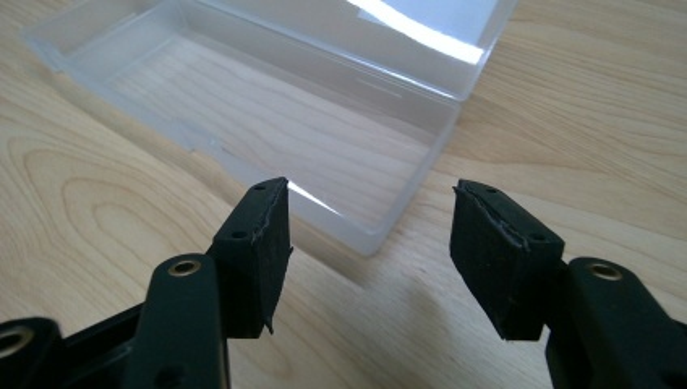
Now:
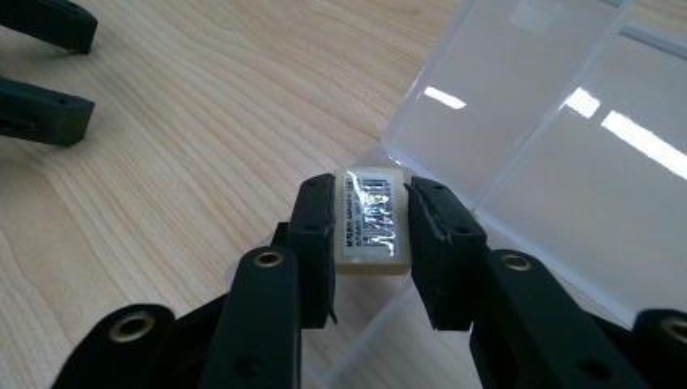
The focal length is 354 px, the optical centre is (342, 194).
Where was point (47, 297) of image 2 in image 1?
out of view
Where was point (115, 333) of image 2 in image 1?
on the gripper
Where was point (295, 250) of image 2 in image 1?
on the gripper
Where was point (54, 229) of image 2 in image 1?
out of view
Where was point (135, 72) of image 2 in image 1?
out of view
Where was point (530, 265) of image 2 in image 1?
on the gripper
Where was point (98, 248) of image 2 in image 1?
out of view
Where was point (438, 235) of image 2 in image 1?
on the gripper
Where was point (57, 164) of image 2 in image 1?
out of view
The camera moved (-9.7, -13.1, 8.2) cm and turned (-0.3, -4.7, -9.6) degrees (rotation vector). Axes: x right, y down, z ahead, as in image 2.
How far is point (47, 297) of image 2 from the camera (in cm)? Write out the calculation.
Match in image 1: out of view, so can't triangulate
Estimated depth ≈ 12.3 cm
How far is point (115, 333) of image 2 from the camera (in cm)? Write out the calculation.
Match in image 1: it moves with the camera, so can't triangulate
Estimated depth ≈ 5.6 cm
